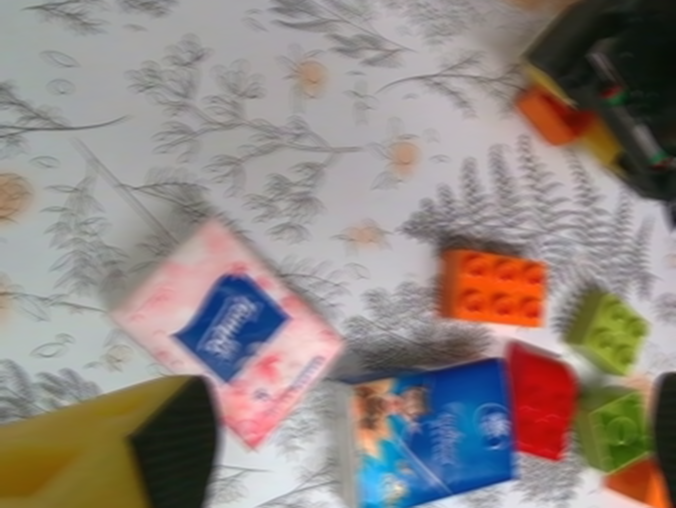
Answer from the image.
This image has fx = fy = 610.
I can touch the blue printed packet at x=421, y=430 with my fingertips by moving 0.3 cm left, 13.0 cm down and 11.0 cm forward.
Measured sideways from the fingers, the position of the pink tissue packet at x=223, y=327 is 7.6 cm left.
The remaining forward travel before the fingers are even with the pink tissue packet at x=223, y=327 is 10.8 cm.
